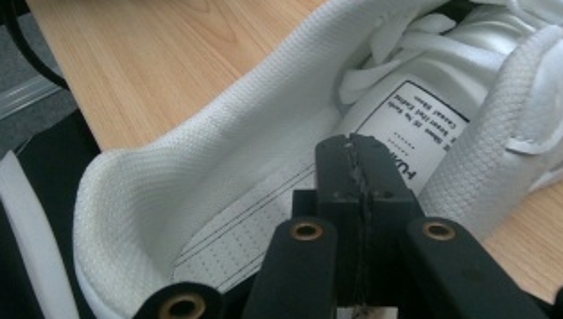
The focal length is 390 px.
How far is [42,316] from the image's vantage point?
225mm

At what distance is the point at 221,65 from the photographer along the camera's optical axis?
0.781ft

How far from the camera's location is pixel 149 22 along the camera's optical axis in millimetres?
270

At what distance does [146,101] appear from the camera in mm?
231

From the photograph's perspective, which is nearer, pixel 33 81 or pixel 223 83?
pixel 223 83

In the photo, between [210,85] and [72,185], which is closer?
[210,85]

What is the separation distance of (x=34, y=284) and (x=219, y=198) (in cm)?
14.2

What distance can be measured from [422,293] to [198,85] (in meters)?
0.196

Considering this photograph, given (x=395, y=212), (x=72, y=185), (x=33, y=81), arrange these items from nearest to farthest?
(x=395, y=212), (x=72, y=185), (x=33, y=81)

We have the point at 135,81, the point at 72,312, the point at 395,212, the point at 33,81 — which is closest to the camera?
the point at 395,212

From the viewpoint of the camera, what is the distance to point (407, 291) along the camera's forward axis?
0.236ft

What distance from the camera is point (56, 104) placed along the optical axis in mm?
1042

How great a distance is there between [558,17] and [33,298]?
0.288 metres

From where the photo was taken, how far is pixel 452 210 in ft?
0.302

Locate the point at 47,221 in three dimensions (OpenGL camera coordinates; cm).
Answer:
(-14.4, -3.8, -25.4)

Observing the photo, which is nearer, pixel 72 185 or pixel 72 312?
pixel 72 312

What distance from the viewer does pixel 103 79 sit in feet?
0.808

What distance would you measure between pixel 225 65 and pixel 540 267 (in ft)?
0.633

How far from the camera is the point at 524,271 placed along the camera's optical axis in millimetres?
152

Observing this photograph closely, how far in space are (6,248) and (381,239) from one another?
0.845 ft

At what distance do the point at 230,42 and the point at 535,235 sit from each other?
198 millimetres

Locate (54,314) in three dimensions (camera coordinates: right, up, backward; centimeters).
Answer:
(-12.1, -8.3, -22.2)

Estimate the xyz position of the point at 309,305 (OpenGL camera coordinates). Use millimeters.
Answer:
(4, -20, -54)
